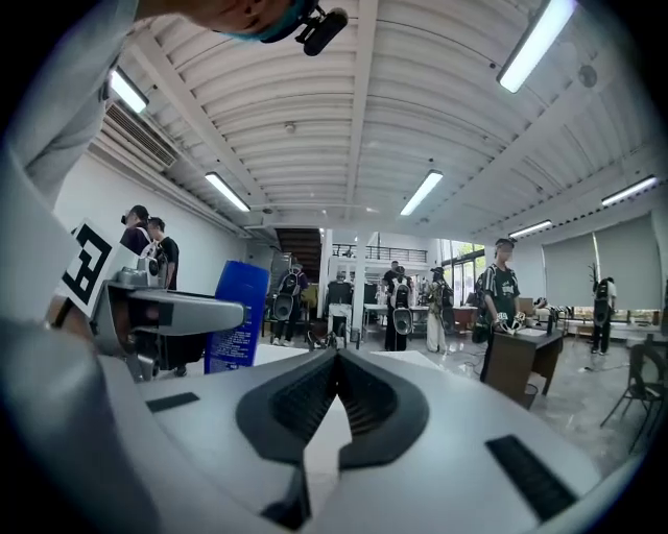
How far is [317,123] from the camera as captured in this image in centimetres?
139.5

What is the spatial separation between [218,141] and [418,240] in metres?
5.696

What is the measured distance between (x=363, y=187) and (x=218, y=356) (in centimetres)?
295.7

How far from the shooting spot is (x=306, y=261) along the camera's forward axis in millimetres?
4721

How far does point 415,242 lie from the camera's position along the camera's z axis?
202.62 inches

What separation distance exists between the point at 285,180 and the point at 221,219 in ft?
5.964

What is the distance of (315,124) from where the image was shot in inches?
55.30

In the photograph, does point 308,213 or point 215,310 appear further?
point 308,213

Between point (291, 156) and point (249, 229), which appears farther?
point (249, 229)

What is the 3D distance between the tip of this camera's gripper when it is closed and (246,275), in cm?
10.9

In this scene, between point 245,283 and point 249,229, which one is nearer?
point 245,283

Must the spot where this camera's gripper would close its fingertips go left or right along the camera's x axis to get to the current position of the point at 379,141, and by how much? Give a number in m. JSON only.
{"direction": "right", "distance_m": 0.512}

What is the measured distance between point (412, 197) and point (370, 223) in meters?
1.625

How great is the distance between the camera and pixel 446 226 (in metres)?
3.701

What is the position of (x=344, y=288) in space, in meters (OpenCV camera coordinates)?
(0.166, 0.474, 3.858)

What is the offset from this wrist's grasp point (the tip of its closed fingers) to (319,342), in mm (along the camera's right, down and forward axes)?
(-300, 1181, 2400)

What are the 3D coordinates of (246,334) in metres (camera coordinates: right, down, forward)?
(-0.096, 0.069, 0.146)

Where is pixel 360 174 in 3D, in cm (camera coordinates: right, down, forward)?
(35.4, -149.7, 227.5)

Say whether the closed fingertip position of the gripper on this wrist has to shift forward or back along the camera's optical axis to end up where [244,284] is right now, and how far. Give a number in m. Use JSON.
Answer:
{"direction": "forward", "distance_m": 0.043}

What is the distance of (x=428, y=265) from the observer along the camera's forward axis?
5.097 m

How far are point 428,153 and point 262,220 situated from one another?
12.401 feet

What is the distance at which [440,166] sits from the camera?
1801mm

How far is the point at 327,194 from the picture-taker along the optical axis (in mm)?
2873

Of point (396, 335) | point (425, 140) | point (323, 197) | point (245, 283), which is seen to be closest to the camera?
point (245, 283)

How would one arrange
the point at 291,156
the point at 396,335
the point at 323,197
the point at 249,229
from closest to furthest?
1. the point at 291,156
2. the point at 396,335
3. the point at 323,197
4. the point at 249,229

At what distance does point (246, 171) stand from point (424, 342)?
4.781 meters

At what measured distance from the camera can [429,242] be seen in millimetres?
5145
